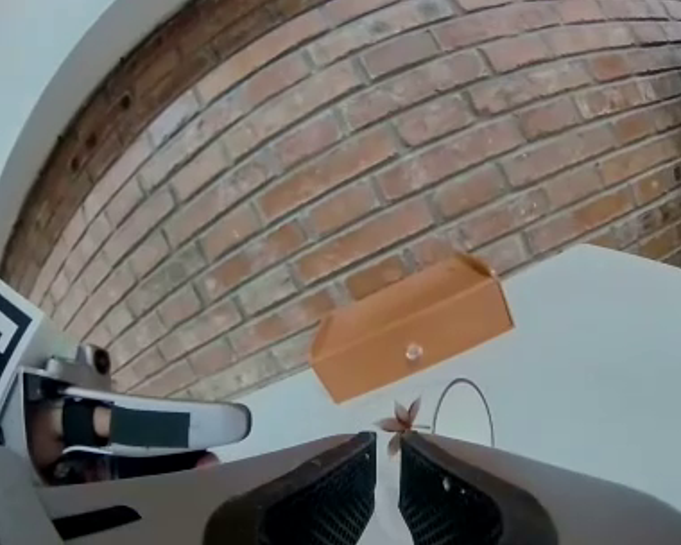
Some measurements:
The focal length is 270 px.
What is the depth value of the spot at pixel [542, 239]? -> 37.0 centimeters
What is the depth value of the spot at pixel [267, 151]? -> 41.1 centimeters
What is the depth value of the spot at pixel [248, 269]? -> 45.8 centimeters
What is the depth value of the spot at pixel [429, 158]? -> 37.7 centimeters
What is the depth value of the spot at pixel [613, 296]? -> 21.0 centimeters
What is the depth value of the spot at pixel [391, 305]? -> 34.8 centimeters
